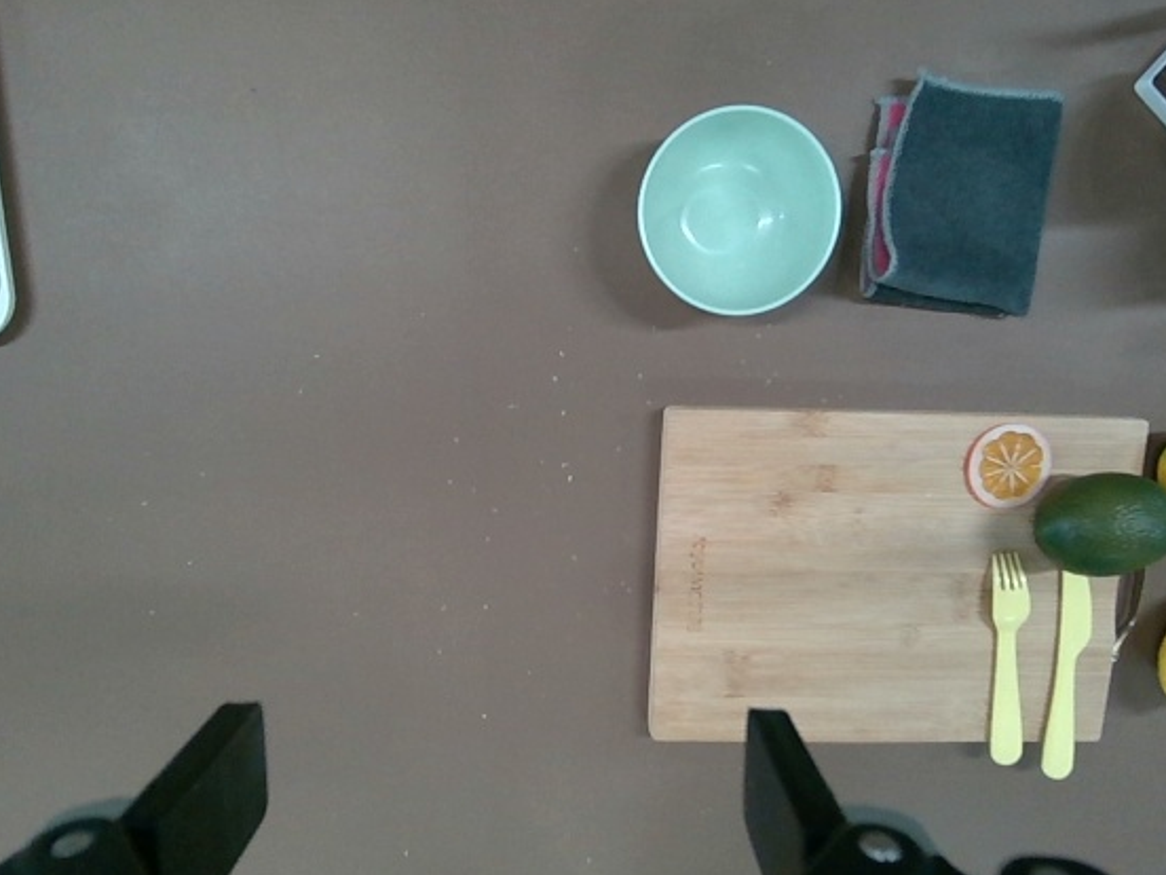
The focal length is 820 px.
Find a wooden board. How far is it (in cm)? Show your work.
Pixel: (826, 542)
Endpoints: (895, 740), (900, 412)
Size in the image = √((900 - 895)² + (740 - 412)²) = 328 px
Physical size ≈ 23.9 cm
Distance = focal length · physical size / size in the image = 820 · 23.9 / 328 = 59.8 cm
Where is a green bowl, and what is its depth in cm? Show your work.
Pixel: (738, 203)
Endpoints: (740, 106), (740, 313)
Size in the image = 313 - 106 = 207 px
Physical size ≈ 12.1 cm
Distance = focal length · physical size / size in the image = 820 · 12.1 / 207 = 47.9 cm
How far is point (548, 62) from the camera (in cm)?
51.2
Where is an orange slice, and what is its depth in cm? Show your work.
Pixel: (1010, 457)
Endpoints: (1008, 423), (1008, 508)
Size in the image = 508 - 423 = 85 px
Physical size ≈ 5.8 cm
Distance = focal length · physical size / size in the image = 820 · 5.8 / 85 = 56.0 cm
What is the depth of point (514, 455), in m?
0.555
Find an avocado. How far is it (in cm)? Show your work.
Pixel: (1103, 523)
Endpoints: (1102, 474), (1114, 573)
Size in the image = √((1114 - 1102)² + (573 - 474)²) = 100 px
Physical size ≈ 6.3 cm
Distance = focal length · physical size / size in the image = 820 · 6.3 / 100 = 51.7 cm
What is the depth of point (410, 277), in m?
0.532
